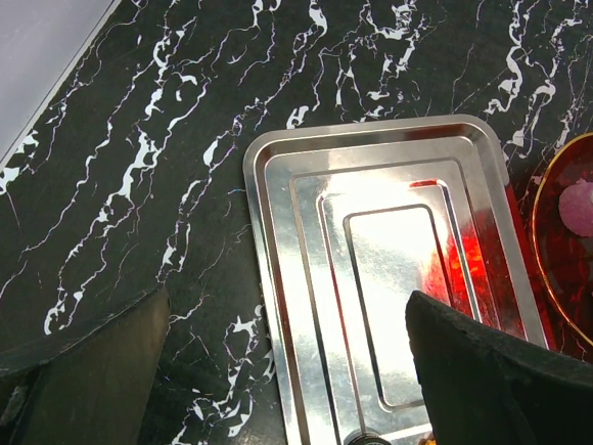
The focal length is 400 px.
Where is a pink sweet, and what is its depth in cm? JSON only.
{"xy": [582, 217], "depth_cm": 38.0}
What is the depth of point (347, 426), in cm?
33.4
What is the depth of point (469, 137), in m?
0.405
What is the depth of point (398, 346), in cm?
35.4
